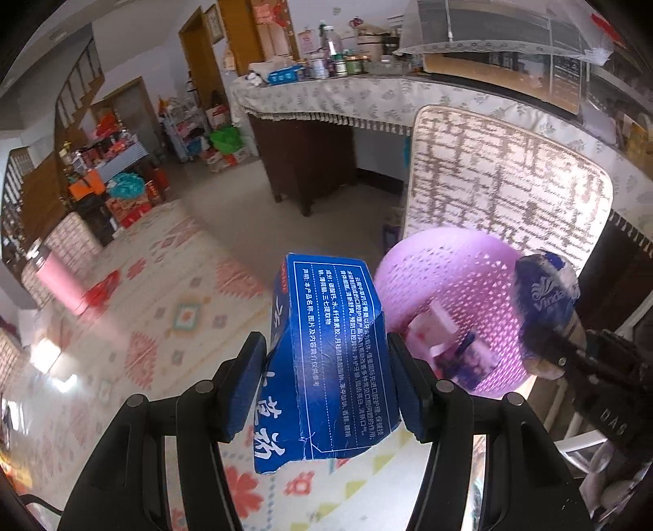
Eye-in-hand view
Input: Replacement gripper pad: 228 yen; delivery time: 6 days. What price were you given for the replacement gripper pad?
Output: 228 yen
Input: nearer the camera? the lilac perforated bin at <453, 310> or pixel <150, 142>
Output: The lilac perforated bin at <453, 310>.
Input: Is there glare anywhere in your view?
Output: Yes, on the table at left
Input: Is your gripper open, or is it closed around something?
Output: It is closed around a printed package.
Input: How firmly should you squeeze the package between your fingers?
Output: Gently, to avoid crushing it
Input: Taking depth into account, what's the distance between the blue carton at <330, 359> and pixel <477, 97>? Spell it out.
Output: Seventy-five centimetres.
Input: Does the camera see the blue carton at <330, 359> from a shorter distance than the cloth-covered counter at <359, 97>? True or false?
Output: True.
